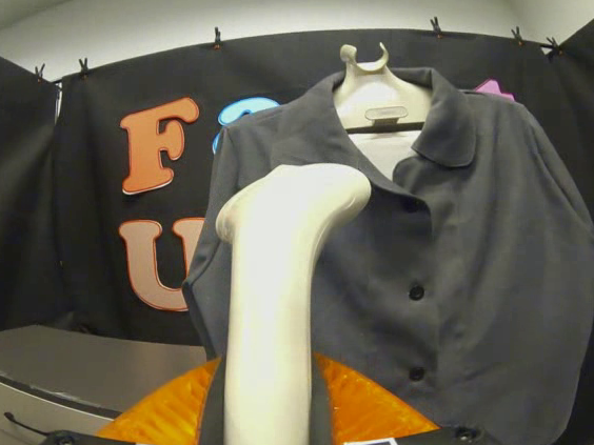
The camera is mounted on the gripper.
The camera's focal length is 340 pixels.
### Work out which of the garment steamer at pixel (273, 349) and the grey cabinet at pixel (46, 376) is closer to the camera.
the garment steamer

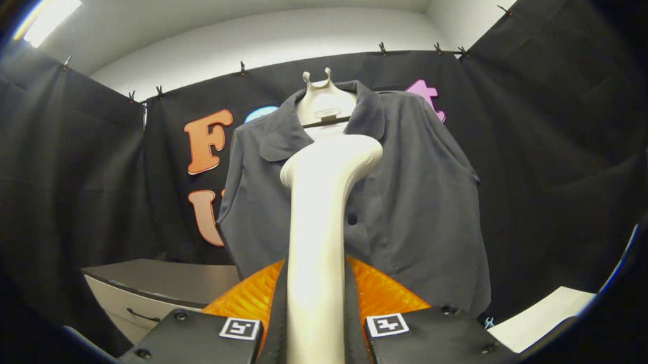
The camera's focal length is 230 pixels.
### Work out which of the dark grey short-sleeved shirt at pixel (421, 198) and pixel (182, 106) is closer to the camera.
the dark grey short-sleeved shirt at pixel (421, 198)

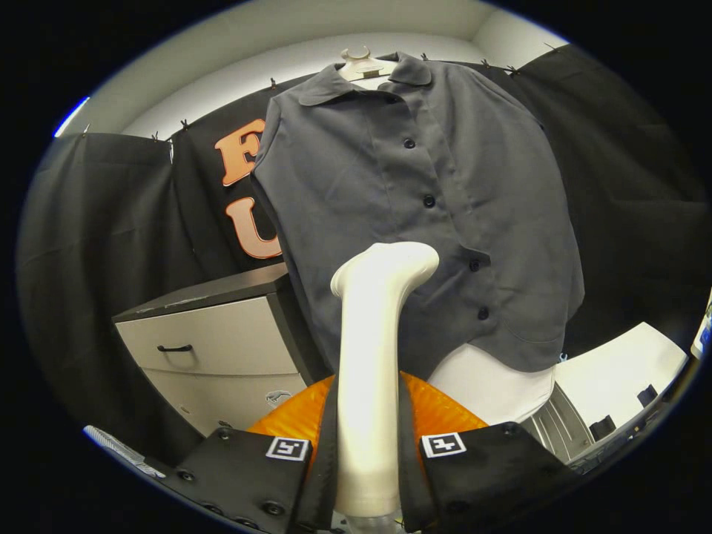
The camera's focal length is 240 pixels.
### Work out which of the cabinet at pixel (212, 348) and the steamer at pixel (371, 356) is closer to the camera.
the steamer

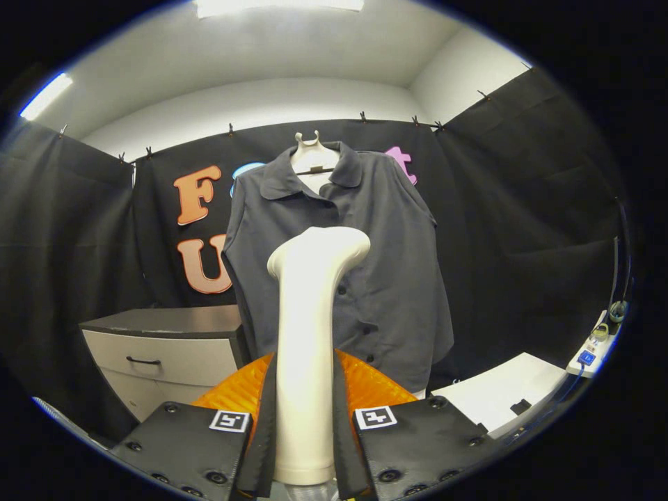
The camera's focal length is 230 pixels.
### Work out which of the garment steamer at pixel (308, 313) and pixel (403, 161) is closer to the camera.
the garment steamer at pixel (308, 313)

